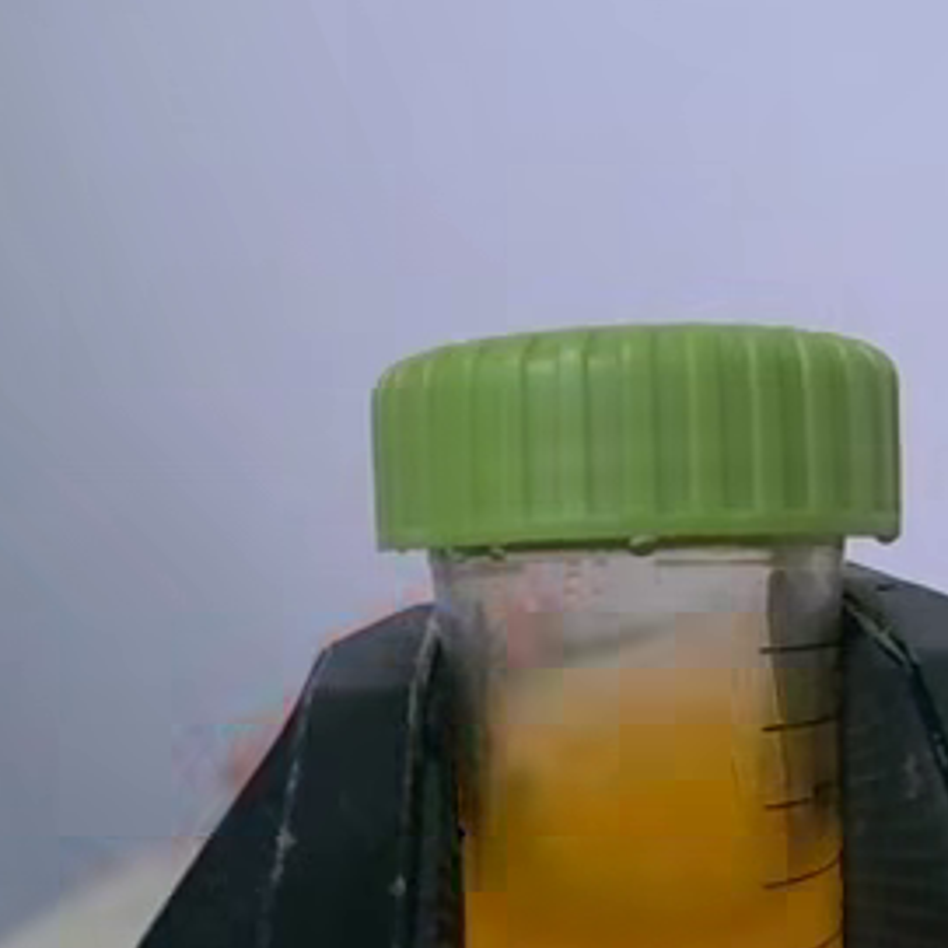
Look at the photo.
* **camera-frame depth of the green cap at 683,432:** 7.7 centimeters
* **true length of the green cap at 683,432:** 3.2 centimeters
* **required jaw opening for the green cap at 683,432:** 1.2 centimeters
